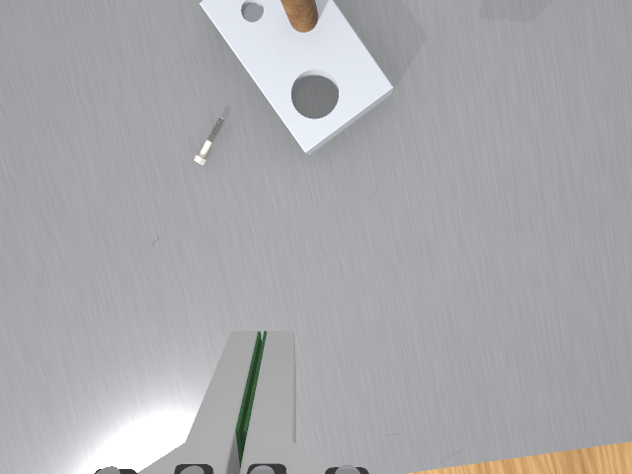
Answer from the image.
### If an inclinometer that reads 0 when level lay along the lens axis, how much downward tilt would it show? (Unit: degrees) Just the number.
81

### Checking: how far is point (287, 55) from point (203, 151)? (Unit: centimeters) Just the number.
5.6

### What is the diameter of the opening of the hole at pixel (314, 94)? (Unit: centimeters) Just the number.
2.0

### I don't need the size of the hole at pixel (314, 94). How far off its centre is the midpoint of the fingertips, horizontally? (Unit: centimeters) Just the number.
8.6

